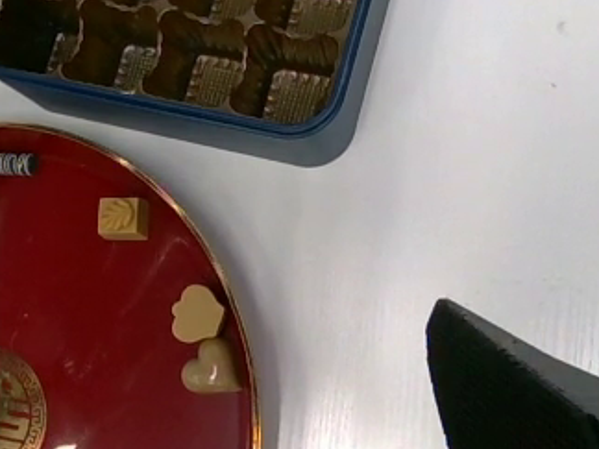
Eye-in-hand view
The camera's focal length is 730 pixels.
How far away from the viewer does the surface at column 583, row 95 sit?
34.4cm

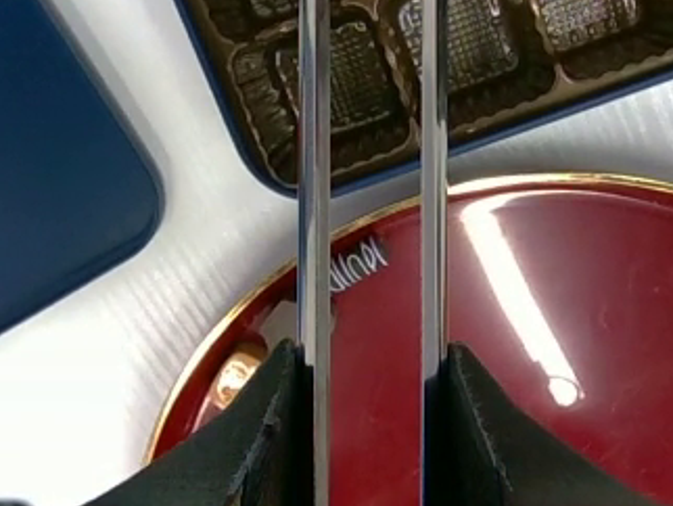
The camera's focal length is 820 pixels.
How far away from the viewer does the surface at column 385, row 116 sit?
27.3cm

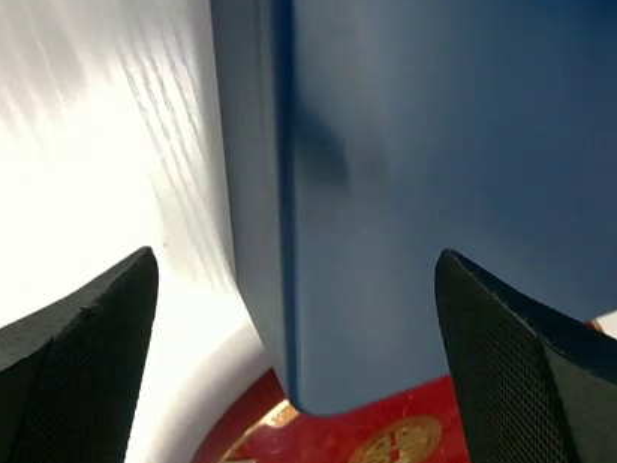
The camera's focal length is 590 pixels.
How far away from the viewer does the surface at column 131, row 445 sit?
29.3cm

